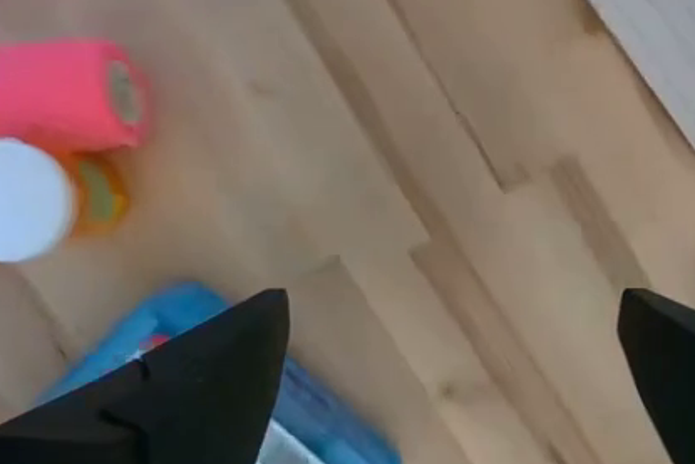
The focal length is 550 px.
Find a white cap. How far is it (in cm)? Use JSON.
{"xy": [5, 191], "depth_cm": 19.8}
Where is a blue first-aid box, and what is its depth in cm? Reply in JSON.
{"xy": [314, 414], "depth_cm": 24.3}
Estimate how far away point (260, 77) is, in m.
0.264
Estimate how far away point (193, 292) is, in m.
0.246
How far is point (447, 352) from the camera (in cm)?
28.5
